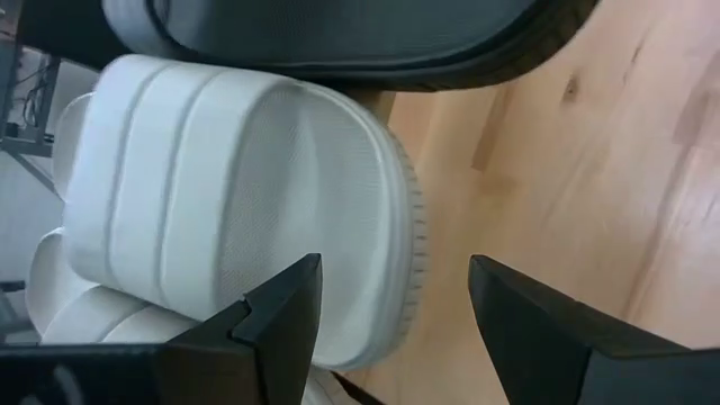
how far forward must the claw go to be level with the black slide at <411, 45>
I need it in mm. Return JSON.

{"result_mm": 26}

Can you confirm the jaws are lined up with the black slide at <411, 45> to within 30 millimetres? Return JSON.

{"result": false}

